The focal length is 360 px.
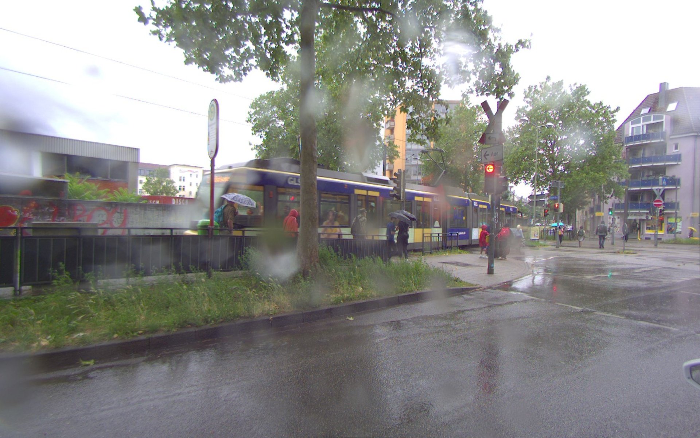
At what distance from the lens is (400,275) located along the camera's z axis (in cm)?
813

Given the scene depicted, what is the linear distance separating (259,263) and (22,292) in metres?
3.42

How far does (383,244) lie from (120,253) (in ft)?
23.1

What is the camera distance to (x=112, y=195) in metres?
16.3

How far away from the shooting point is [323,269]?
286 inches

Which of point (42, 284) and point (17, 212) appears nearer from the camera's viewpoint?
point (42, 284)

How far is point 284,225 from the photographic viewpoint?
1029 cm

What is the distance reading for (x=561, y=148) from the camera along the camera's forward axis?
35.9 m

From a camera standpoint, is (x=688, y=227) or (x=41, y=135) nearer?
(x=41, y=135)

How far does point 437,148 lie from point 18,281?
5104 cm

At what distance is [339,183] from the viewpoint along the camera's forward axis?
1343 cm

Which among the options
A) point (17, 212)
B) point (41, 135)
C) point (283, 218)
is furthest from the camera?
point (41, 135)

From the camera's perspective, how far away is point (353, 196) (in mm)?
14006

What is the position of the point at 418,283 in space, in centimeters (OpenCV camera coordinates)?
(145, 131, 793)

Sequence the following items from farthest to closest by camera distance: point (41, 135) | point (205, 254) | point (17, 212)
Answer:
point (41, 135) > point (17, 212) > point (205, 254)

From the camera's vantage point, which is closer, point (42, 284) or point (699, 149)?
point (42, 284)

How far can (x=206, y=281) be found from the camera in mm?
6697

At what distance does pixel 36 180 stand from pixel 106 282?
46.2 feet

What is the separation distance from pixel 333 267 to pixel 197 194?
4913mm

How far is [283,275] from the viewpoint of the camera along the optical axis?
669 centimetres

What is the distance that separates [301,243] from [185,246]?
2.29 meters

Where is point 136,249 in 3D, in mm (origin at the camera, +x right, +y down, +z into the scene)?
(-3892, 489, 6452)

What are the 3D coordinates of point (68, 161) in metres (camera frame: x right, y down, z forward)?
(-17.30, -3.55, 21.88)
